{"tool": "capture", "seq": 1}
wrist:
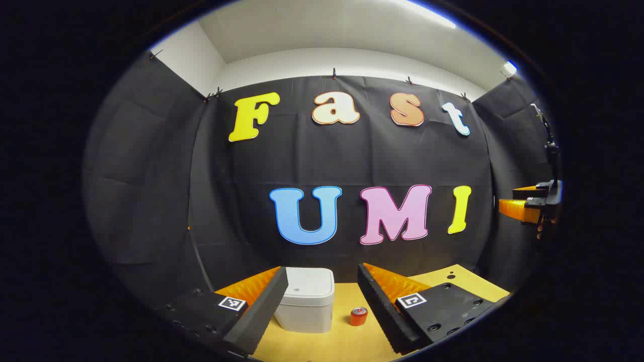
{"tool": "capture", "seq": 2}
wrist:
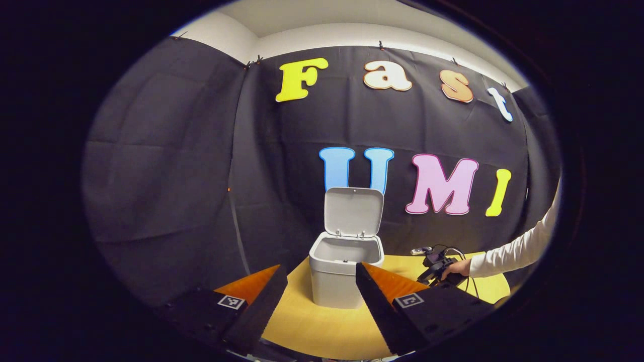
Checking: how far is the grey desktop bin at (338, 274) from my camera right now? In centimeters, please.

38.5cm or so.

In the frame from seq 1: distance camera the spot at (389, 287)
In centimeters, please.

That's 9.1cm.

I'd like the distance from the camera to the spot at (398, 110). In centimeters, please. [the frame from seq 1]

It's about 71.0cm away.

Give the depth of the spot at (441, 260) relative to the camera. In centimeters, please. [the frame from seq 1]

67.3cm, roughly.

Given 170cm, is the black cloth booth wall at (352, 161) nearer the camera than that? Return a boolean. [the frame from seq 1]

True

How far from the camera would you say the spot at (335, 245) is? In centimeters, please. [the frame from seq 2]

Roughly 59.4cm.

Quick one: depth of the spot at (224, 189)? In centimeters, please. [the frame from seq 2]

I'd estimate 72.2cm.

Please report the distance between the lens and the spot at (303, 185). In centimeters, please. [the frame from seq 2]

Its depth is about 82.5cm.

